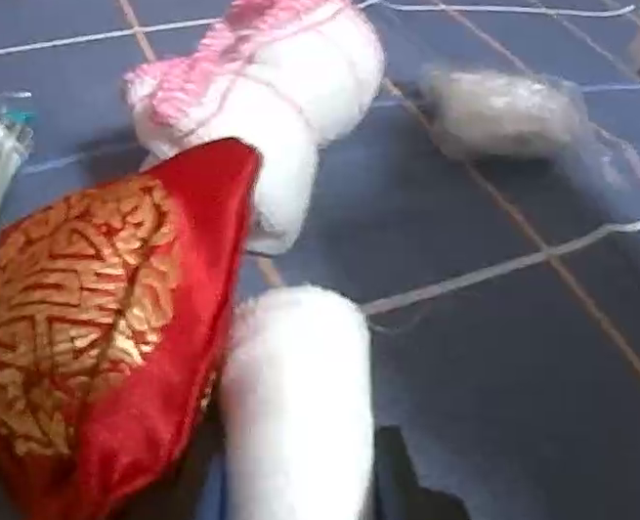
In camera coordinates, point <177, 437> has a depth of one hundred six millimetres.
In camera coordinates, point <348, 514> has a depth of ninety-two millimetres.
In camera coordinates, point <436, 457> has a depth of one hundred thirty-six millimetres.
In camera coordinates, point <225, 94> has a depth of one hundred fifty millimetres.
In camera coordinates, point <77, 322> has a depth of one hundred seven millimetres.
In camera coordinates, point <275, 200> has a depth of one hundred forty-eight millimetres.
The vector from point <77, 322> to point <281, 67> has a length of ninety-six millimetres.
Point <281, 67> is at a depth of one hundred sixty-six millimetres.
